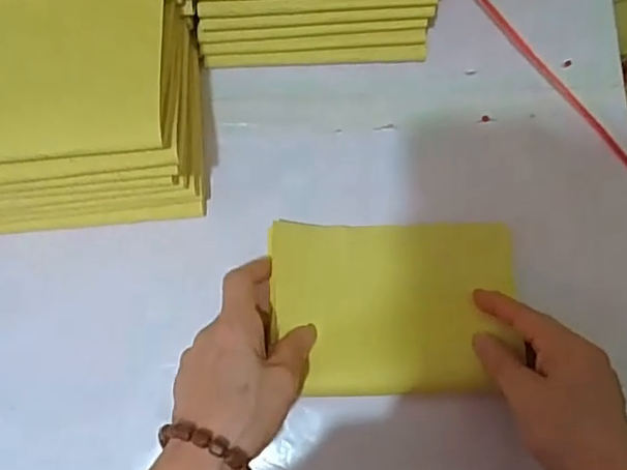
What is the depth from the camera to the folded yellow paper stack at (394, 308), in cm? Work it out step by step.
Edge pixels: (270, 293), (515, 293)
Actual size across the view ~ 15.7 cm
Apparent size = 515 - 270 = 245 px
Focal length ~ 630 px
Depth = focal length * actual size / apparent size = 630 * 15.7 / 245 = 40.4 cm
